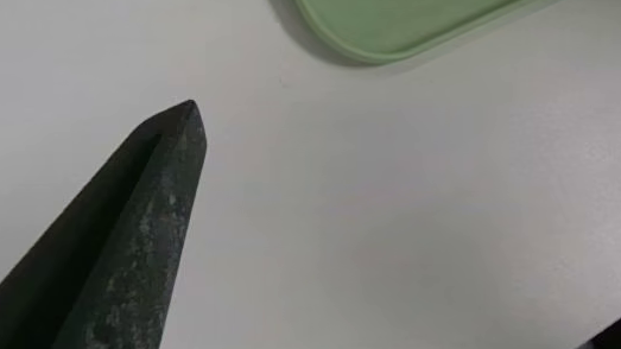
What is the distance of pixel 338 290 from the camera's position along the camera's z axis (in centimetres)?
29.9

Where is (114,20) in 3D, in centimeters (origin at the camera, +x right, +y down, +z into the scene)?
(-7.2, -5.8, 30.1)

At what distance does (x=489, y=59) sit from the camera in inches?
12.98

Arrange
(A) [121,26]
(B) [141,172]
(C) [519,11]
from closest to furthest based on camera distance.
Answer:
(B) [141,172] → (A) [121,26] → (C) [519,11]

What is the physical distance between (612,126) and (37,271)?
0.983ft

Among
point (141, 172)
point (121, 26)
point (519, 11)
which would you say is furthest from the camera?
point (519, 11)

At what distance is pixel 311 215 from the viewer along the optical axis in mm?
302

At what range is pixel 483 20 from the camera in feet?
1.049

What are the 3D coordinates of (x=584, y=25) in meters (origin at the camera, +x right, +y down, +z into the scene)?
(0.128, -0.070, 0.343)

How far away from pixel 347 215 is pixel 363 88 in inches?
2.10

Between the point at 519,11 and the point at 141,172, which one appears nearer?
the point at 141,172

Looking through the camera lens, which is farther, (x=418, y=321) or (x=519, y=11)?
(x=519, y=11)

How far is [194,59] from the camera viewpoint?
0.998 ft

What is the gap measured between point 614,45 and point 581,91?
0.103ft

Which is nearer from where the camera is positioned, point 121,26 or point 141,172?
point 141,172

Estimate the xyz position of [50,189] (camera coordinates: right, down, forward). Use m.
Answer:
(-0.089, 0.005, 0.286)

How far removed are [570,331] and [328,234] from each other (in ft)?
0.368

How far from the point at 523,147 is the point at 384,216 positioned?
2.80 inches

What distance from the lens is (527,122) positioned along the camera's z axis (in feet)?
1.075

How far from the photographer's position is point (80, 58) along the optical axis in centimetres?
29.6

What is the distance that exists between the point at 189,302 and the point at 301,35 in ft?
0.372

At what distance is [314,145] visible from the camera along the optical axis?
307 mm

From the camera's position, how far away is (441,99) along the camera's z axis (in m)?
0.322
